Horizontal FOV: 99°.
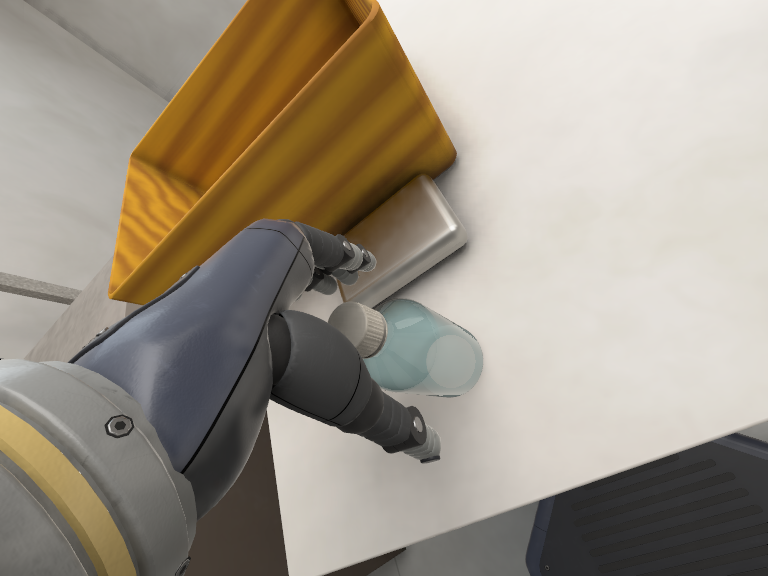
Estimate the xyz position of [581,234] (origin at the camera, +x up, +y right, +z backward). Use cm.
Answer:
(4.1, 15.2, -25.1)

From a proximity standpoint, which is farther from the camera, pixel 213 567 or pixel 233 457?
pixel 213 567

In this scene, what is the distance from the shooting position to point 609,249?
23.8 centimetres

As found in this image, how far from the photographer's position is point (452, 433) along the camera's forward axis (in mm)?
259

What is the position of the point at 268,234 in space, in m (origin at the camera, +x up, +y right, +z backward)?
(0.020, -0.042, -0.119)

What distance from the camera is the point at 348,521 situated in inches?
11.21

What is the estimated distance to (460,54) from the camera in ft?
1.263

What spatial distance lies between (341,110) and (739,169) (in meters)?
0.273

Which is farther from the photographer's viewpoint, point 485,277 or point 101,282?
point 101,282

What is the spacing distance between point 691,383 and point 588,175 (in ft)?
0.536

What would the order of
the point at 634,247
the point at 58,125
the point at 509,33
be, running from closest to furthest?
1. the point at 634,247
2. the point at 509,33
3. the point at 58,125

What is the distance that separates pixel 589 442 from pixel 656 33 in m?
0.325

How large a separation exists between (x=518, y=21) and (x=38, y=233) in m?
2.080

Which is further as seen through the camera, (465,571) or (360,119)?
(465,571)

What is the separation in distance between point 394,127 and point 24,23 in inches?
133.66

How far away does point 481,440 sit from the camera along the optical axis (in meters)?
0.246

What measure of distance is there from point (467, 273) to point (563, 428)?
13.9cm

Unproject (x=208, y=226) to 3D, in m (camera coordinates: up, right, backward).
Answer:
(0.056, -0.159, -0.295)

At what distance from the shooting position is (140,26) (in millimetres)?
2594

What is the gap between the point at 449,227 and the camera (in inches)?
11.19

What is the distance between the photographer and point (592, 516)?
0.570 meters

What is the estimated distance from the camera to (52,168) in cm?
172.8

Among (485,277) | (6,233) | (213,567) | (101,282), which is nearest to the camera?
(485,277)
